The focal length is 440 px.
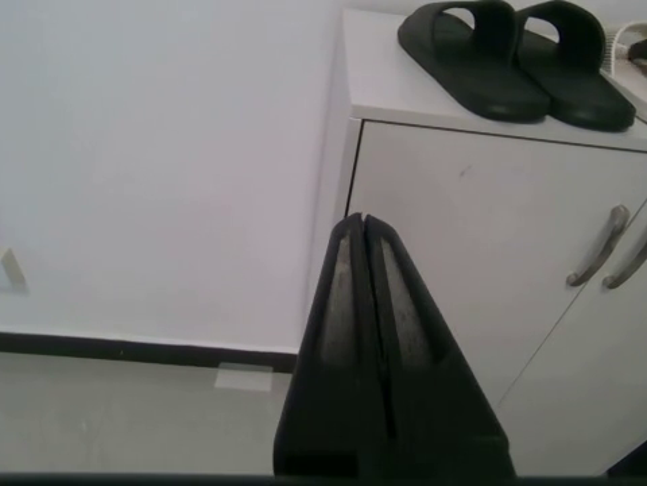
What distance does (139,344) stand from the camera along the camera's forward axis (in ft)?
2.604

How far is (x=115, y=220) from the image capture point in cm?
62.8

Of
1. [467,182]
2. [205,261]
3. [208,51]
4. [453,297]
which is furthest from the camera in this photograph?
[205,261]

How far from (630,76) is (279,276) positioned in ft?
1.684

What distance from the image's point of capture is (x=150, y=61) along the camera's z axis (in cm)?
49.6

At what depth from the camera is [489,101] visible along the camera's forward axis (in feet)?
0.881

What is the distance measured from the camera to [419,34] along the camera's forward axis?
1.068 ft

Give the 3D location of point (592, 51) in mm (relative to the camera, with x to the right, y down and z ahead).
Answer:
(214, -152, 343)

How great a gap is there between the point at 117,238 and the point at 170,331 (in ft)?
0.710

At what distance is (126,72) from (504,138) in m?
0.431

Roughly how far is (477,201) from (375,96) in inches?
4.22

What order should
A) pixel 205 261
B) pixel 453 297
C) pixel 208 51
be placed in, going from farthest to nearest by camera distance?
pixel 205 261, pixel 208 51, pixel 453 297

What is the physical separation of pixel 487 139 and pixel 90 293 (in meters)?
0.680

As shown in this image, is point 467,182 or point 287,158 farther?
point 287,158

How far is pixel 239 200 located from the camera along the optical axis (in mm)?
609

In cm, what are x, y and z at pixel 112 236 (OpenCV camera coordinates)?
(-31.6, -0.9, 64.7)

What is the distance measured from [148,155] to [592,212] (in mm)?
503

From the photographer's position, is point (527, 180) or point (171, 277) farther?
point (171, 277)

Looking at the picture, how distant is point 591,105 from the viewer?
27.9 centimetres

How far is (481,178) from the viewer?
30.0 cm

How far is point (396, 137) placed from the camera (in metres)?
0.277

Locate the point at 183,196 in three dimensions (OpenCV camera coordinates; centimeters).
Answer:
(-19.5, -6.5, 60.6)

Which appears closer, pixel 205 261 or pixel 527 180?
pixel 527 180
